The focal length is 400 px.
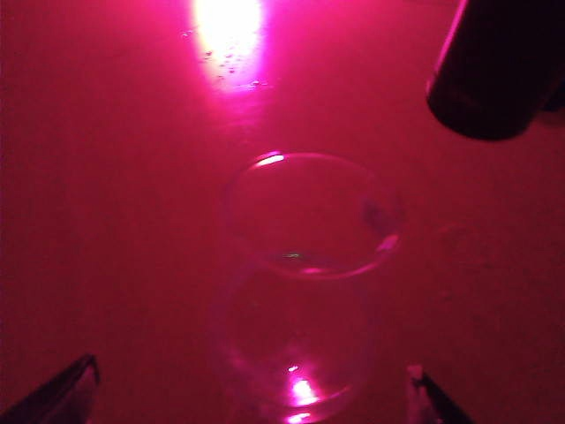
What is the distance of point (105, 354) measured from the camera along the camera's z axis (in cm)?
31.3

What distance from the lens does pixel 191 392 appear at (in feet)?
0.976

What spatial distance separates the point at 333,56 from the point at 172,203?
0.421 metres

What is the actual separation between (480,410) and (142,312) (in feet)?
0.909

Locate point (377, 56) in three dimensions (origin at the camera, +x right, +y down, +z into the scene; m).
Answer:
(0.152, -0.272, 0.701)

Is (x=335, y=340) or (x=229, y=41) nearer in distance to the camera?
(x=335, y=340)

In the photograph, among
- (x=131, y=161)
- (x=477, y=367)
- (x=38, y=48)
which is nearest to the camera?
(x=477, y=367)

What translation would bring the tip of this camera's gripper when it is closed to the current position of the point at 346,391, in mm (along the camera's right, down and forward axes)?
(52, 97, 209)

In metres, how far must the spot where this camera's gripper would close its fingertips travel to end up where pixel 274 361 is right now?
0.236

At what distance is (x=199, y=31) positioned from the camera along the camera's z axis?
0.724 m

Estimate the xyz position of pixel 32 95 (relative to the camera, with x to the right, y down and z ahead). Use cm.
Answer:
(-35.3, -16.1, 55.1)

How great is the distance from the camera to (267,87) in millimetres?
606

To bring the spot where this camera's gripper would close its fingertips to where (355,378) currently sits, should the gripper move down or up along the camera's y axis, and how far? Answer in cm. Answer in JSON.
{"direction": "down", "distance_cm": 9.0}

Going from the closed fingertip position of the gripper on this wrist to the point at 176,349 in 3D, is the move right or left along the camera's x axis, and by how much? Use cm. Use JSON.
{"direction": "left", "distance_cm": 8.1}

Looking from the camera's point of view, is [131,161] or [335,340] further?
[131,161]

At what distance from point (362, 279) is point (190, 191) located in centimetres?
21.0

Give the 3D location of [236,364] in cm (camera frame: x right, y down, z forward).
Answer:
(-4.2, 11.8, 31.4)

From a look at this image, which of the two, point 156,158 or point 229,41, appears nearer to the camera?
point 156,158

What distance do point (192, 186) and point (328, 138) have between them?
19.1 cm

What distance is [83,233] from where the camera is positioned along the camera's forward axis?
1.292 feet

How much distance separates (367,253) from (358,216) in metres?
0.050

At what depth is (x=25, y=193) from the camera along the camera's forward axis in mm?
426

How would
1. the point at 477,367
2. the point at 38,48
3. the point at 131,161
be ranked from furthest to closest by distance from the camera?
the point at 38,48, the point at 131,161, the point at 477,367

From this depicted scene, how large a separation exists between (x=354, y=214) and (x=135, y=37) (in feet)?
1.701

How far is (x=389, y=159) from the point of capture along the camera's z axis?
504 mm

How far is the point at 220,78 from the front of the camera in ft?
2.022

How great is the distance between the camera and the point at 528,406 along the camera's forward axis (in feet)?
0.997
